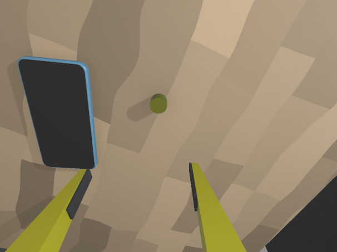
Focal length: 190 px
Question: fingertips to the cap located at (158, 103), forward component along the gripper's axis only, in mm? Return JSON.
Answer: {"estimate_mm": 66}

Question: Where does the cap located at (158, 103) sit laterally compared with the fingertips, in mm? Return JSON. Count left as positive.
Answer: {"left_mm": -15}

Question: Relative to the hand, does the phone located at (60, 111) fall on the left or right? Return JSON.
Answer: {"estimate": "left"}

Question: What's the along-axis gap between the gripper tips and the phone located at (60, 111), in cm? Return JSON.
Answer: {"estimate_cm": 7.3}

